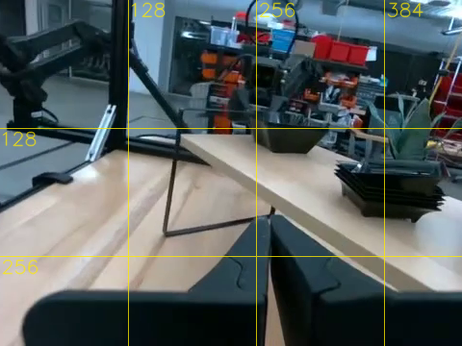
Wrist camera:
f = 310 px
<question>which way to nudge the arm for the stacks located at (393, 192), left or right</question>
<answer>right</answer>
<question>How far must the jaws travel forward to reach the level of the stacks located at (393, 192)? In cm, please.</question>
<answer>11.6 centimetres</answer>
